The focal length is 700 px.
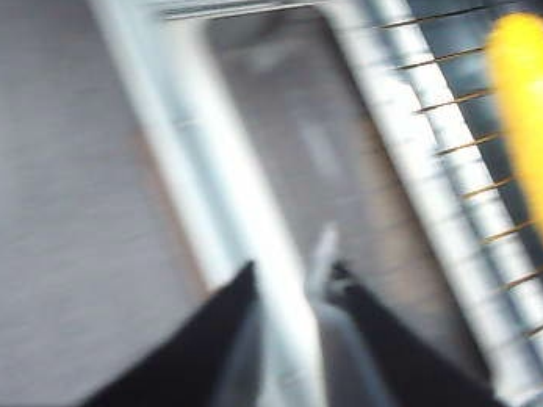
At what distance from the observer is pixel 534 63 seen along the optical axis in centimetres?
33.5

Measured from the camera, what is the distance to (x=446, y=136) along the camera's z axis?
0.394 m

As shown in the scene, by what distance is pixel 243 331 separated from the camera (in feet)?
0.331

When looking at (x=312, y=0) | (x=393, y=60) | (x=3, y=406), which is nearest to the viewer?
(x=3, y=406)

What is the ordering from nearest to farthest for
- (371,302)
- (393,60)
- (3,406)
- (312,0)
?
(371,302), (3,406), (312,0), (393,60)

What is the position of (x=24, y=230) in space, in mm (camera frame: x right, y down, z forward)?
(-106, 11, 309)

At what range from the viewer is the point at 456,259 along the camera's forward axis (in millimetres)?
397

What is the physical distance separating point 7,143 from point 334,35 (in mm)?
208

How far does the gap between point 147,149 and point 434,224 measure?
0.168 meters

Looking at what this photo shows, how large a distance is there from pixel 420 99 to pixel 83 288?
211mm

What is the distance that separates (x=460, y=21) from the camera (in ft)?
1.373

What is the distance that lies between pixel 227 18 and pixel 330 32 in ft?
0.235

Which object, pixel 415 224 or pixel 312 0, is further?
pixel 415 224

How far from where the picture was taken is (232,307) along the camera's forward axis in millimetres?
108

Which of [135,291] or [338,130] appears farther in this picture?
[338,130]

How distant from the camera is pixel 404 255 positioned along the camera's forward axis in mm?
411

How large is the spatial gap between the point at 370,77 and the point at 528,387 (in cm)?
19.2

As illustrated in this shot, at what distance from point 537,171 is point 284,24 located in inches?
6.70

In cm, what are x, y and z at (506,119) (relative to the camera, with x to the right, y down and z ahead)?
(11.9, -4.2, 35.2)

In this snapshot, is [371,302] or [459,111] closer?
[371,302]

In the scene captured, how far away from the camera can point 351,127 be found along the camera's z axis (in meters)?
0.417

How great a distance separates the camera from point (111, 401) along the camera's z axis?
83 millimetres

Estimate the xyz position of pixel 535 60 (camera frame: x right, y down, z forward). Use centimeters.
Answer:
(12.9, -7.0, 33.5)
